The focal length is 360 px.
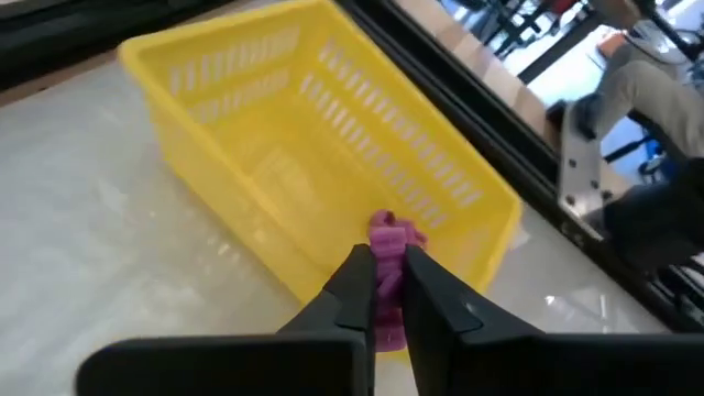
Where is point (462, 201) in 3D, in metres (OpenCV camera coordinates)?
(0.058, 0.000, 0.193)

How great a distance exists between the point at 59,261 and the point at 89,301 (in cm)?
1.8

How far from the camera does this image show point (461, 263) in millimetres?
170

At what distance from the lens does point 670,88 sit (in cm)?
149.1

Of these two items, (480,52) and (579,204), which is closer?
(579,204)

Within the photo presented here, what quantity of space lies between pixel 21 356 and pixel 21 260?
3.2 cm

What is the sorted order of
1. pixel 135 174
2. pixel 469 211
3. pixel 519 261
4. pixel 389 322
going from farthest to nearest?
pixel 519 261 → pixel 469 211 → pixel 135 174 → pixel 389 322

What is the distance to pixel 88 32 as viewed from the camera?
0.16m

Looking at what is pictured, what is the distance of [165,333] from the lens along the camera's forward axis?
13.1cm

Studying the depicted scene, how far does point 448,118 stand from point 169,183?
21.4 centimetres

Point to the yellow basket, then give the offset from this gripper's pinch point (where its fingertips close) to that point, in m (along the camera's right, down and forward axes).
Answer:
(320,144), offset (-0.030, -0.052, 0.099)

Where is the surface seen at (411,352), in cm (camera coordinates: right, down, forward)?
(1.3, 3.6, 8.5)

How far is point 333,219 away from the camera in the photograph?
0.19 metres

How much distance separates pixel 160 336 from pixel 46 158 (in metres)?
0.08

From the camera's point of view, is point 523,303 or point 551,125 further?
point 551,125

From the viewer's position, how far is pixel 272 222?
115 mm

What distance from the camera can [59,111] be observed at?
150mm

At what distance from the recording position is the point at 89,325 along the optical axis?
0.404 feet
